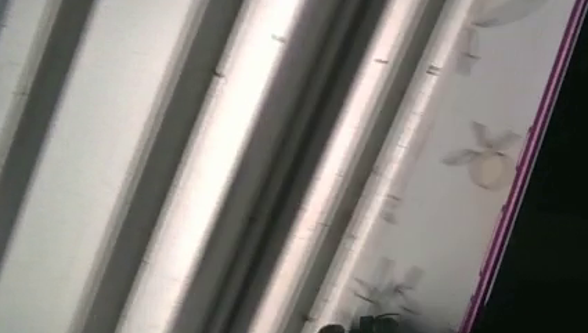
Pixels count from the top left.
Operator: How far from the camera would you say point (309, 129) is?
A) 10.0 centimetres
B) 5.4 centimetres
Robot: A
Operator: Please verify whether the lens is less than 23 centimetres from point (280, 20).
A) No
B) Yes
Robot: B
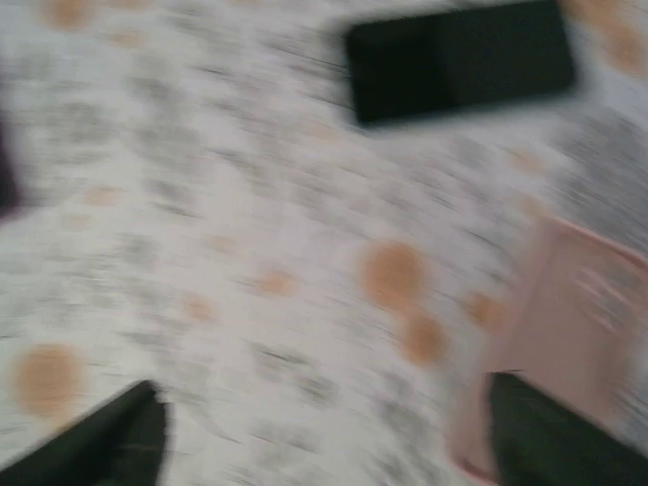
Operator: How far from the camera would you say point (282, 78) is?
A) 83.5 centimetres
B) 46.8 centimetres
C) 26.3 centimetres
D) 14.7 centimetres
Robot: C
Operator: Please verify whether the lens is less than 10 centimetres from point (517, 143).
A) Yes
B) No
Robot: B
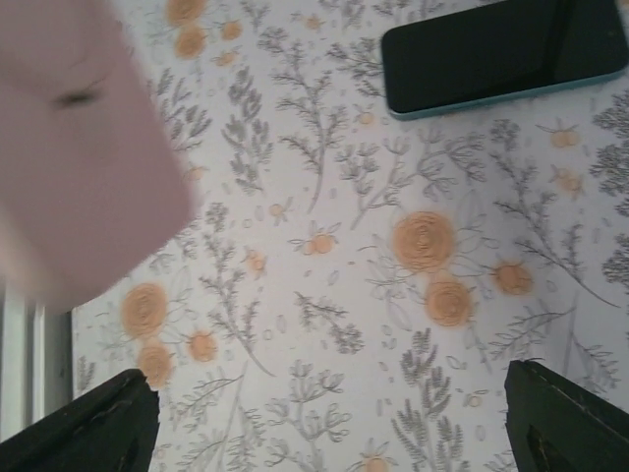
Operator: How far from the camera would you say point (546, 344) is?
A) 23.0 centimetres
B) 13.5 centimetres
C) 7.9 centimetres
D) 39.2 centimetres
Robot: A
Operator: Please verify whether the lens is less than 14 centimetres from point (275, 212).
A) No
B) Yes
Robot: A
